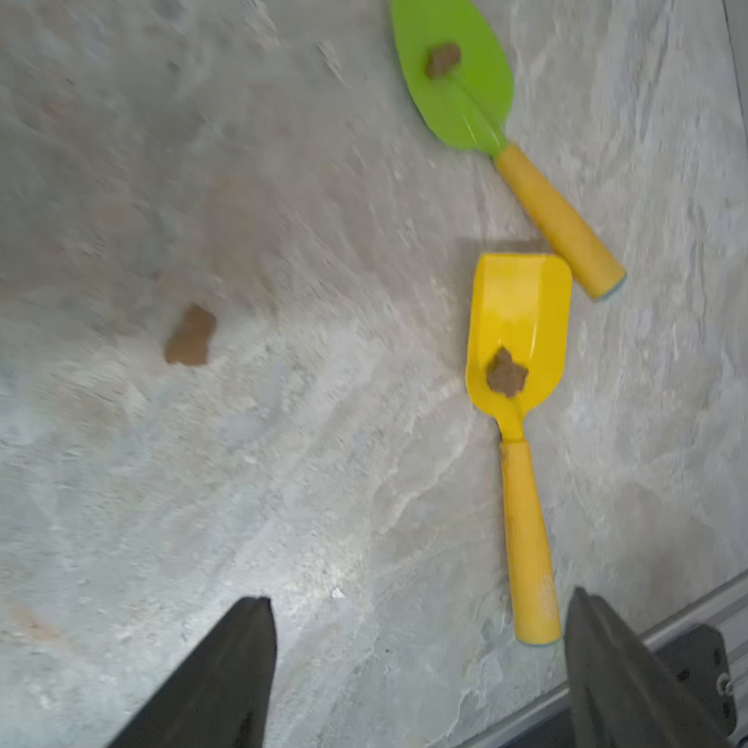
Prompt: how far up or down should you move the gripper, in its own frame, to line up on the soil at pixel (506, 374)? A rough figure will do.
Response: 6 centimeters down

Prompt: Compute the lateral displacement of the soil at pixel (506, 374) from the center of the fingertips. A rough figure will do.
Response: 5 centimeters right

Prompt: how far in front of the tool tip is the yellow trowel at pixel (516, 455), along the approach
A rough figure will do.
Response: 16 centimeters

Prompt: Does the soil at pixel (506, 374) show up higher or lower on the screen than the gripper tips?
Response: higher

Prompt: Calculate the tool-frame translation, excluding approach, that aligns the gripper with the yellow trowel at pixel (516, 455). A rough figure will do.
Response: 5 centimeters right; 10 centimeters down

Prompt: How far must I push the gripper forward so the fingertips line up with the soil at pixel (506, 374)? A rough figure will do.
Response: 18 centimeters

